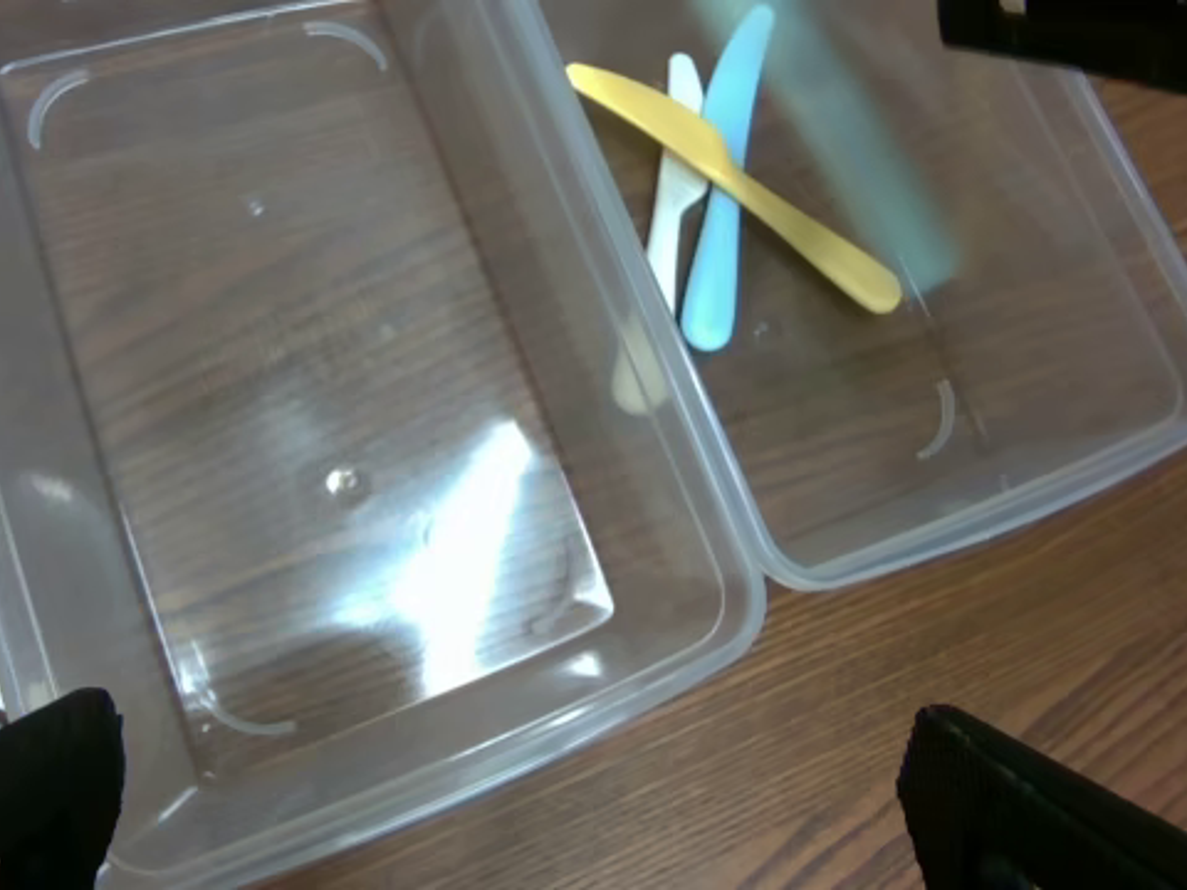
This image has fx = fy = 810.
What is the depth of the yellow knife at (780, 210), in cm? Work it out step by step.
Real span ≈ 16.9 cm
Edge pixels: (590, 67), (900, 301)
Span in pixels = √((900 − 590)² + (301 − 67)²) = 388 px
Distance from the camera = focal length × real span ÷ span in pixels = 810 × 16.9 ÷ 388 = 35.3 cm
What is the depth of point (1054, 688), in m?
0.333
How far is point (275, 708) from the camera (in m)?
0.282
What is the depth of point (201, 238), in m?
0.316
